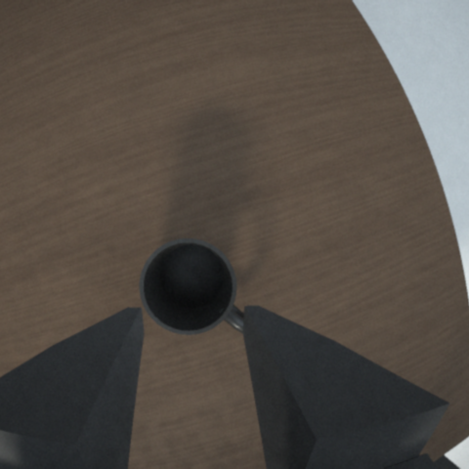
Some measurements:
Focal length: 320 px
Shift the hand to face point (330, 143): how much over and up or down? (in inches) Roughly is fine. Just the number. Use signs: + is right and up.
=> (6, 3)
From the fingertips, how far forward (along the gripper axis) is the mug? (in inches) Roughly is fine. Just the number.
=> 7
Distance of point (226, 238) from the gripper fingertips? (in inches) Roughly is fine. Just the number.
=> 8
I'd like the distance from the camera to point (330, 143). (in inches) Roughly is fine. Just the number.
=> 13
